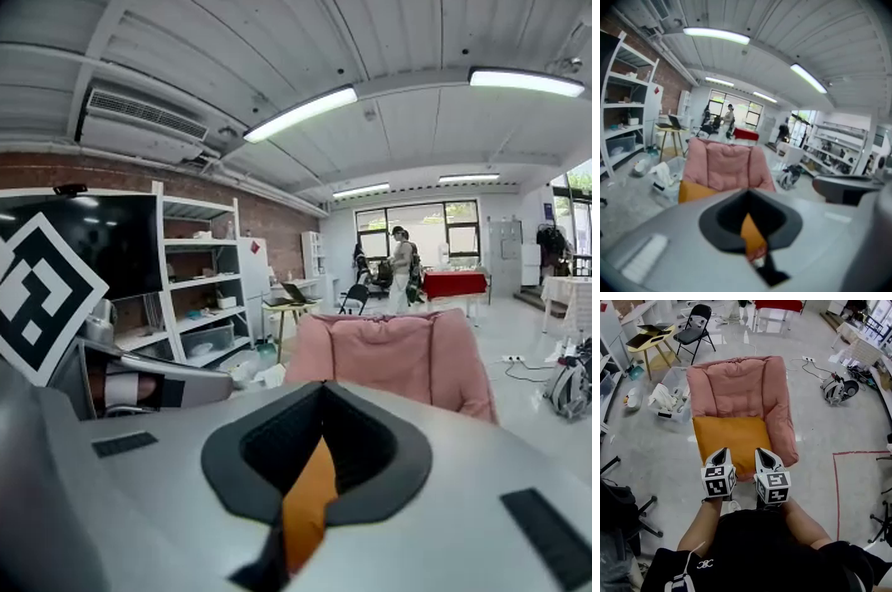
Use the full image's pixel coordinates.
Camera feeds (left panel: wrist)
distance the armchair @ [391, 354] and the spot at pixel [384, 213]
4.86 m
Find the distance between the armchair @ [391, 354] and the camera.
0.58 m
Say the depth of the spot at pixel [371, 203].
4.46 m
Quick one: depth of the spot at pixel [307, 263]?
4.74 m
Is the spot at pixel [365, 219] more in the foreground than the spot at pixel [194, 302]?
no
